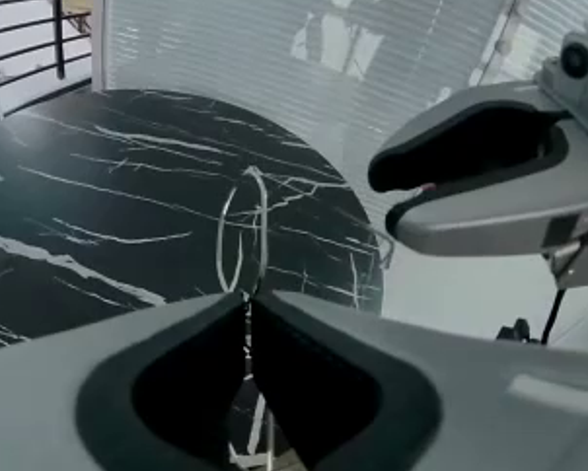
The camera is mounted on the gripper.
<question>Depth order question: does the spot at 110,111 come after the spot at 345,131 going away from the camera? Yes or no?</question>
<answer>no</answer>
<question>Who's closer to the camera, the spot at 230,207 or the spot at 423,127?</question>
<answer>Pretty sure it's the spot at 423,127.</answer>
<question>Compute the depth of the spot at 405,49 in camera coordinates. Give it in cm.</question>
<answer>60.8 centimetres from the camera.</answer>
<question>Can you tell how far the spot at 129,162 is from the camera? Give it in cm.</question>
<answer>I'd estimate 47.4 centimetres.</answer>
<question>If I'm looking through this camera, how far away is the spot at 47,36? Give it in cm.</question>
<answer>Depth: 131.4 centimetres.</answer>
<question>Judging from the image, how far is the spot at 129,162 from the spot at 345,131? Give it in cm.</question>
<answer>The distance is about 56.6 centimetres.</answer>
